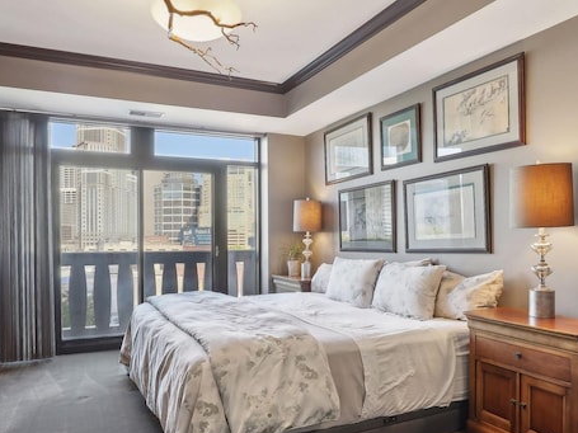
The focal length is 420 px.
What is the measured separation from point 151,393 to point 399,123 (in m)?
3.01

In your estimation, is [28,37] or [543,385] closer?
[543,385]

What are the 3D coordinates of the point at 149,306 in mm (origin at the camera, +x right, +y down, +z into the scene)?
(-1153, 745, 3373)

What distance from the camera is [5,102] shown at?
3900mm

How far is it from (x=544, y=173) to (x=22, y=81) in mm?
3957

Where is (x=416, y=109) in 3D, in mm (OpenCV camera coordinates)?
(1069, -896, 3748)

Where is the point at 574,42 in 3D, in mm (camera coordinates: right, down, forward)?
(1656, -1004, 2659)

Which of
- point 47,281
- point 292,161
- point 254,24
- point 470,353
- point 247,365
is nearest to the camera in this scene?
point 247,365

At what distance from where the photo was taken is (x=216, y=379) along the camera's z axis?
1911 millimetres

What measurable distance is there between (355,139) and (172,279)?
263cm

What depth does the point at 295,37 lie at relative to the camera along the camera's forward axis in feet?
11.7

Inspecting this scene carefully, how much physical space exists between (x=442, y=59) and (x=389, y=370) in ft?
7.39

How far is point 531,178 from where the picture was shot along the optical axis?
244 cm

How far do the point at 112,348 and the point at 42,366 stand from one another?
76 cm

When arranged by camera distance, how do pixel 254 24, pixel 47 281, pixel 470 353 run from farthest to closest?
pixel 47 281, pixel 254 24, pixel 470 353

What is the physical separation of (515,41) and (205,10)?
6.67 feet

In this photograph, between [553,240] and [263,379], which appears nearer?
[263,379]

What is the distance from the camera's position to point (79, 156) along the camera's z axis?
450 cm

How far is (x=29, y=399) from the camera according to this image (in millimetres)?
3062

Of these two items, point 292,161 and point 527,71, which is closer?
point 527,71

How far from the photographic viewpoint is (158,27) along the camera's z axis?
3291 mm

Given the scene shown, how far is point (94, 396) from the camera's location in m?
3.13

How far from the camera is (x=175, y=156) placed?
197 inches
